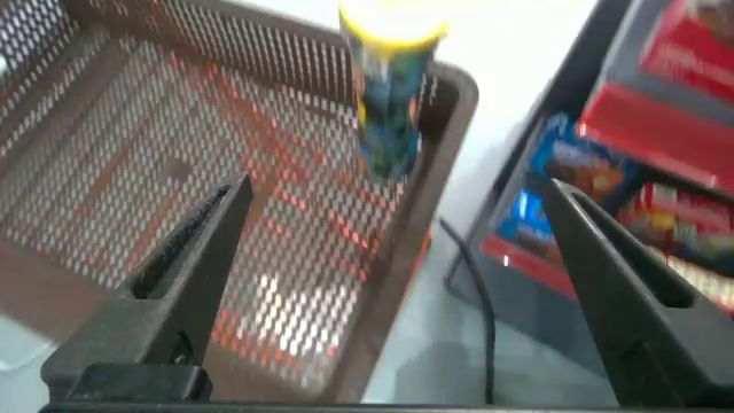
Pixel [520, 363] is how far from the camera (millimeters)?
Around 868 mm
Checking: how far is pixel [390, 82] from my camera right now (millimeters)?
Around 224 mm
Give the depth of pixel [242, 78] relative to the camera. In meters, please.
Around 0.430 m
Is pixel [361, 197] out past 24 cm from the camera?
Yes
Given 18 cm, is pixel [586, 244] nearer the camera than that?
Yes
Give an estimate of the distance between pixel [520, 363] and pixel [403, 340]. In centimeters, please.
Around 27.3 cm
